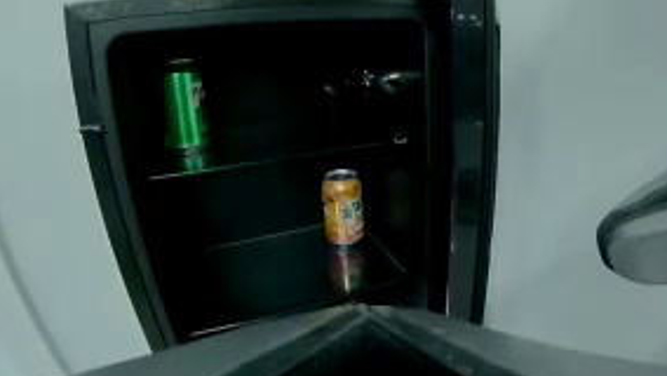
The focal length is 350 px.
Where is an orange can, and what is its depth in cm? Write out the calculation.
Location: (339, 186)
Opposite edges: (342, 170), (342, 245)
Span in pixels = 245 − 170 = 75 px
Actual span ≈ 11.9 cm
Distance from the camera = focal length × actual span ÷ span in pixels = 350 × 11.9 ÷ 75 = 55.5 cm
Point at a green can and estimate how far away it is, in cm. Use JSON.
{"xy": [182, 83], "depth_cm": 39.7}
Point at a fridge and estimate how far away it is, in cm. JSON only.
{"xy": [376, 83], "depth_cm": 41.0}
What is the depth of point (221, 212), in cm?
55.0
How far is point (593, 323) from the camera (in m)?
0.587
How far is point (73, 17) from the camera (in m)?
0.239
